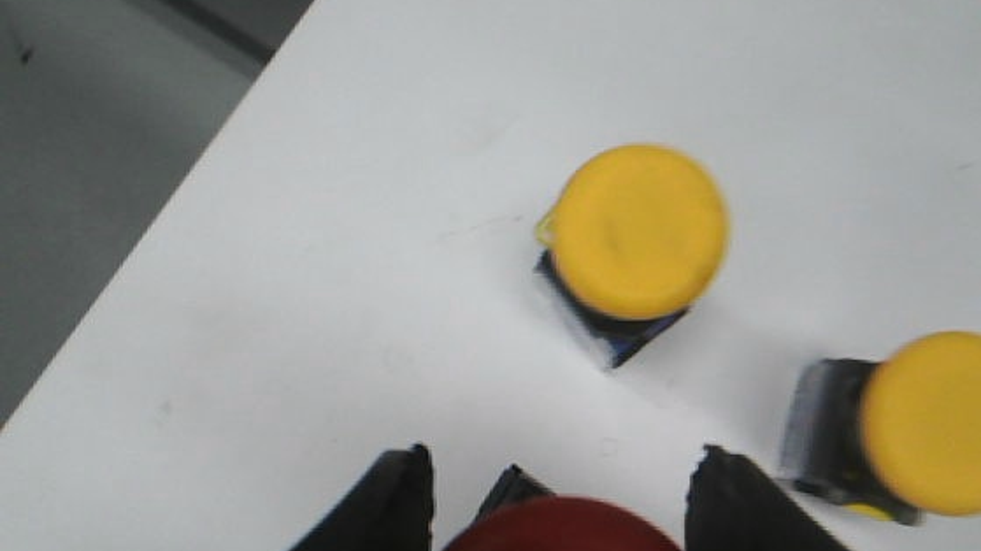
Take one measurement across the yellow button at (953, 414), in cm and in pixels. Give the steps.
Actual size ≈ 3.7 cm
Endpoints: (953, 332), (953, 515)
Apparent size = 515 - 332 = 183 px
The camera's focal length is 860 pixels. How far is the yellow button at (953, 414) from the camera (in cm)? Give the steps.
Depth = focal length × actual size / apparent size = 860 × 3.7 / 183 = 17.4 cm
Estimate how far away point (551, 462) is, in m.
0.24
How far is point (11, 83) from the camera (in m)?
1.01
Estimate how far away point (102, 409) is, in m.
0.24
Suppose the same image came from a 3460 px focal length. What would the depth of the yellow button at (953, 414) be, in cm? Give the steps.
Depth = focal length × actual size / apparent size = 3460 × 3.7 / 183 = 70.0 cm
